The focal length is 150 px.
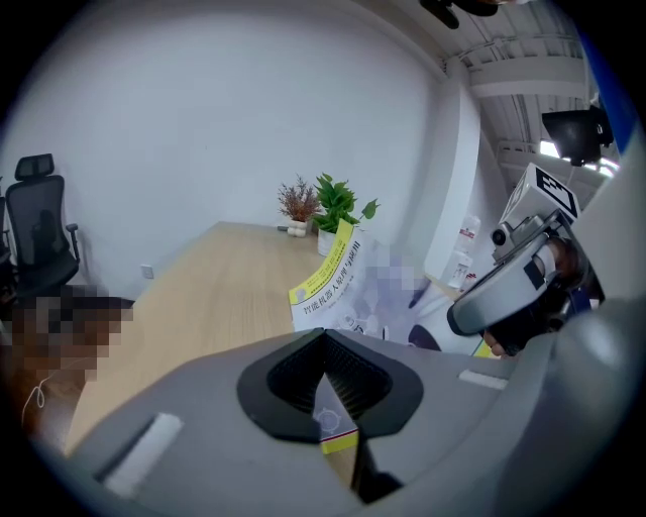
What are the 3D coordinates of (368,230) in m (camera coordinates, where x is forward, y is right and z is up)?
(1.151, 0.364, 0.188)

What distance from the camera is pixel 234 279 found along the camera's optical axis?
31.5cm

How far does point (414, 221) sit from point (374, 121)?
2.985 ft

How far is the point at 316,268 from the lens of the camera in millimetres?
470

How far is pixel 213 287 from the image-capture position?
0.882 ft

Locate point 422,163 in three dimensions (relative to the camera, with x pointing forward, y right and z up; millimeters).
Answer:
(1085, 888, 814)

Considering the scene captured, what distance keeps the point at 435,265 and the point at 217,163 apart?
6.165 ft

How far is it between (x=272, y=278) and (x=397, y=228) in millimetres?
1220

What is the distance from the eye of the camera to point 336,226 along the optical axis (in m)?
0.533

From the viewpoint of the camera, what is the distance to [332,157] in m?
0.844

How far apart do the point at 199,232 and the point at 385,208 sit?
4.240 ft

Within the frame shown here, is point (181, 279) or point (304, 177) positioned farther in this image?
point (304, 177)

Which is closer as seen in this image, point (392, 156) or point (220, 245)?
point (220, 245)

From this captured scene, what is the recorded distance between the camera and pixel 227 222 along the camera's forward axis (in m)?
0.752

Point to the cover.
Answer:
(328, 288)

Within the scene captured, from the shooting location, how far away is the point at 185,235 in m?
0.708

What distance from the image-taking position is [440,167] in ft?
3.355

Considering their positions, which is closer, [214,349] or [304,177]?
[214,349]
